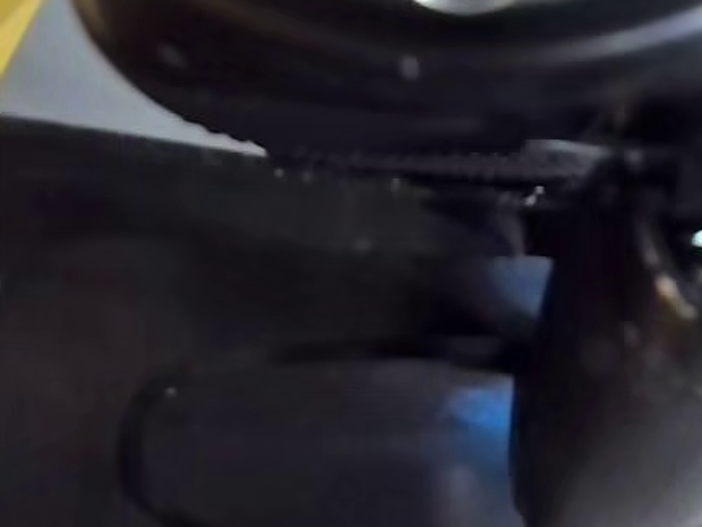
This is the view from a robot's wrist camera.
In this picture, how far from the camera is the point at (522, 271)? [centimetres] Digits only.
8.8
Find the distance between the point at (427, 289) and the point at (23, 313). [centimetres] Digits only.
7.6
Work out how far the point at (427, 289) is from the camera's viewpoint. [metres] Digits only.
0.093
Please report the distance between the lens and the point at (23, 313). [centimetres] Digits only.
10.4
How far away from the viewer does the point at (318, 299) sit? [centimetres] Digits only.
9.7
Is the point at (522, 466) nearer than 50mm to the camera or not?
No
